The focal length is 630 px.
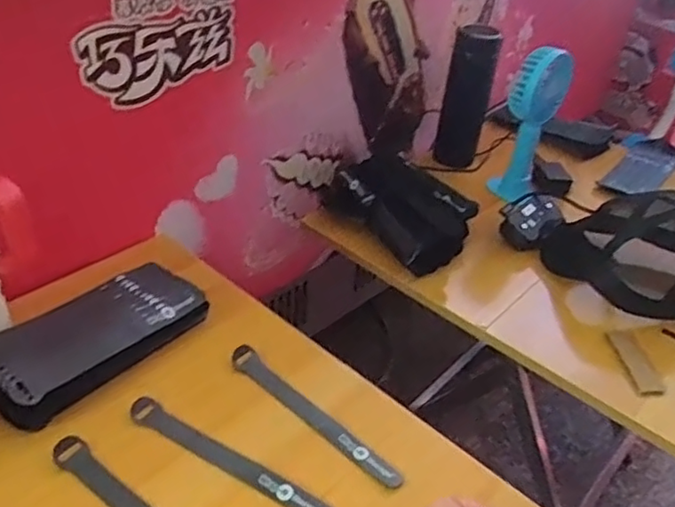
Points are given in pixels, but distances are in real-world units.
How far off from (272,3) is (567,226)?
49.3cm

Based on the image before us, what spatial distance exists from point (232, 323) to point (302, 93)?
13.28 inches

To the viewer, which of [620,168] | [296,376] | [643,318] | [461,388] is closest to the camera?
[296,376]

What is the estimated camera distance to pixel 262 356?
61.1cm

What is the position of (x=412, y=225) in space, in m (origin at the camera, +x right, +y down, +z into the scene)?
(0.095, -0.035, 0.793)

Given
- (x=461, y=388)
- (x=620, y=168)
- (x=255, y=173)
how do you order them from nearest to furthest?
(x=255, y=173)
(x=620, y=168)
(x=461, y=388)

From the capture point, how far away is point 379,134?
991 mm

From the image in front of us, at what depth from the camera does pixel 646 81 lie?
1554 millimetres

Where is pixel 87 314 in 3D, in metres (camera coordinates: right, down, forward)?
(-0.240, 0.059, 0.602)

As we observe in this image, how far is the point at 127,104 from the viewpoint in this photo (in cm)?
64.0

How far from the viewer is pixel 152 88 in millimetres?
651

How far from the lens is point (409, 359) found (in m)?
1.321

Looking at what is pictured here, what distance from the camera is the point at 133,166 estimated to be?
689 mm

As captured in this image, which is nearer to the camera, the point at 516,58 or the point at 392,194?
the point at 392,194

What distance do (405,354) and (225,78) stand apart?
794 mm

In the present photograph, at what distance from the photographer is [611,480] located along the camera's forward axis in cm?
125.7

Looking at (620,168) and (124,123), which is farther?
(620,168)

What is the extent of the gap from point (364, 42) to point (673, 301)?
20.19 inches

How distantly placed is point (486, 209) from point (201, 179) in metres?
0.462

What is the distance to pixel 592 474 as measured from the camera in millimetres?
1270

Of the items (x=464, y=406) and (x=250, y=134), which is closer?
(x=250, y=134)

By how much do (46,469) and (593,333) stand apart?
24.91 inches

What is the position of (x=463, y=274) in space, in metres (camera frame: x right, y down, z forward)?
(0.207, 0.034, 1.031)
